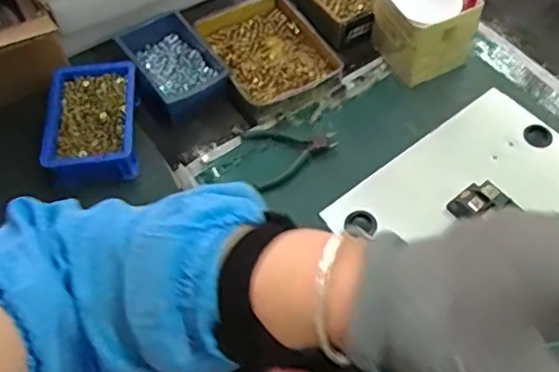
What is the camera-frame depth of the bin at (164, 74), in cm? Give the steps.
Edge pixels: (135, 27), (199, 108)
Actual size across the view: about 13.5 cm
Apparent size = sqrt((199 - 135)^2 + (108 - 27)^2) = 103 px
Focal length: about 580 px
Depth = focal length * actual size / apparent size = 580 * 13.5 / 103 = 76.0 cm
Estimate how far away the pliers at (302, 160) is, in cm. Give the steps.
Edge pixels: (242, 140), (336, 140)
Actual size across the view: about 11.5 cm
Apparent size = 336 - 242 = 94 px
Depth = focal length * actual size / apparent size = 580 * 11.5 / 94 = 71.0 cm
